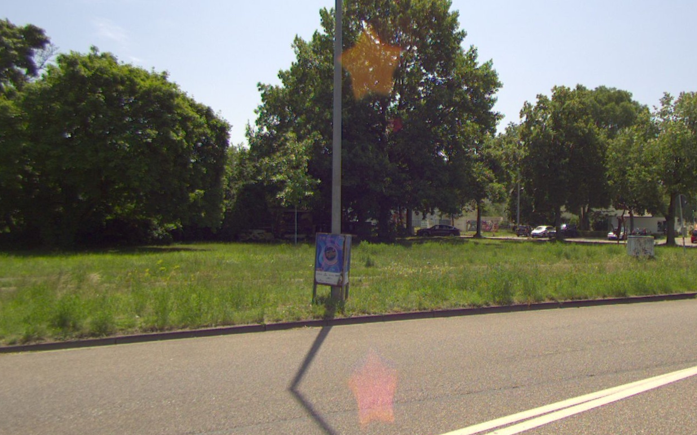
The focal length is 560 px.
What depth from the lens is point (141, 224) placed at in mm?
40669

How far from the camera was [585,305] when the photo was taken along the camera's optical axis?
10478 mm

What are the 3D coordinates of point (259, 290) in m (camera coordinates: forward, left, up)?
(9.79, 1.53, -1.21)

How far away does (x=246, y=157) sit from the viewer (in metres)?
44.3

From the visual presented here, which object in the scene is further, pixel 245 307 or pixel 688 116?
pixel 688 116

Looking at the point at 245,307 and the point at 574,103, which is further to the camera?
the point at 574,103

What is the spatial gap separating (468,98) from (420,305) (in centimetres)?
3207

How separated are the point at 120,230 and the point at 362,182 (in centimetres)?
1738

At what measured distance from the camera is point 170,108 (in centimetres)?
2842

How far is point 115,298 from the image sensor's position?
30.3 feet

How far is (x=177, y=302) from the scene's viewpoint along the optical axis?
873cm

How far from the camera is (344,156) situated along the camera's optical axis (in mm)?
38450

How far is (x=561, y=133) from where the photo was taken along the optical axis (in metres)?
48.2

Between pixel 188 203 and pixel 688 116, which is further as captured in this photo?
pixel 688 116

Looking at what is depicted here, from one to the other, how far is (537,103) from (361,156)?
19.7 meters

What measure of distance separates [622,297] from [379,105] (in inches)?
1716

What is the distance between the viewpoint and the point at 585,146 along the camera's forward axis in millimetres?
46797

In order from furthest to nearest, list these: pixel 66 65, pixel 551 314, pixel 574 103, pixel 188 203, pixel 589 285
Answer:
pixel 574 103
pixel 188 203
pixel 66 65
pixel 589 285
pixel 551 314

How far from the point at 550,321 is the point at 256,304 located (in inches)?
187

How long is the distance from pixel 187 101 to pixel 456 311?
27152mm

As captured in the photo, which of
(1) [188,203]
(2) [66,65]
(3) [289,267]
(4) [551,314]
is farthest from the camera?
(1) [188,203]

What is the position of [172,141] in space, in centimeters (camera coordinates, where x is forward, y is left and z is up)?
(2755, 840, 354)

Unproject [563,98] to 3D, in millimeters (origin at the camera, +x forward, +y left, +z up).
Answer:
(46223, -18476, 9836)
